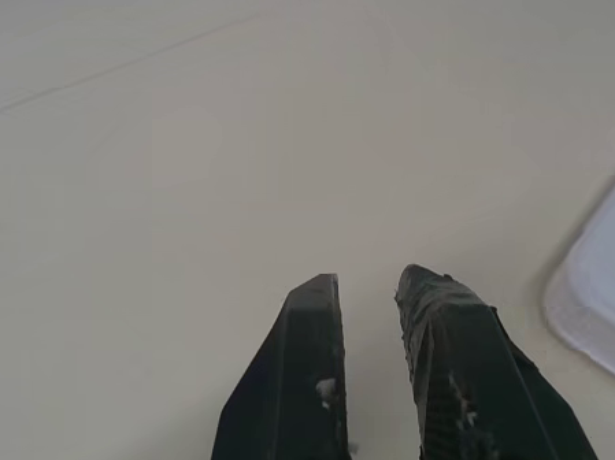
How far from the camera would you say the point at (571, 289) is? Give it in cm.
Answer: I'd say 17.4 cm.
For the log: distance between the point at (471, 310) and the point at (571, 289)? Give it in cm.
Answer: Just about 11.7 cm.
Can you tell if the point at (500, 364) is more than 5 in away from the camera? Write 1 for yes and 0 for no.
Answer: 0
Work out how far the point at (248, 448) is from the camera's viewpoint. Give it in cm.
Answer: The camera is 6.1 cm from the point at (248, 448).
